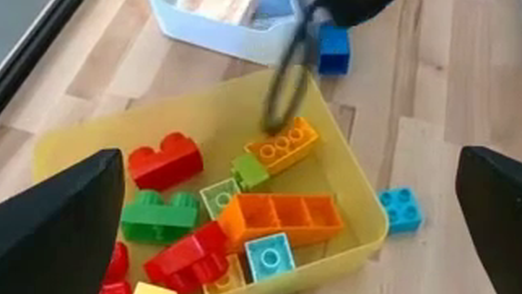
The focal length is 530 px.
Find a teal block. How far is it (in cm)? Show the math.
Pixel: (269, 255)
Endpoints: (250, 262), (290, 251)
Span in pixels = √((290 − 250)² + (262 − 251)²) = 41 px
Actual span ≈ 3.2 cm
Depth = focal length × actual span / span in pixels = 530 × 3.2 / 41 = 41.4 cm
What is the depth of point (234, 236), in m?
0.40
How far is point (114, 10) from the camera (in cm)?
65.9
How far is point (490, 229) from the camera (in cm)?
9.5
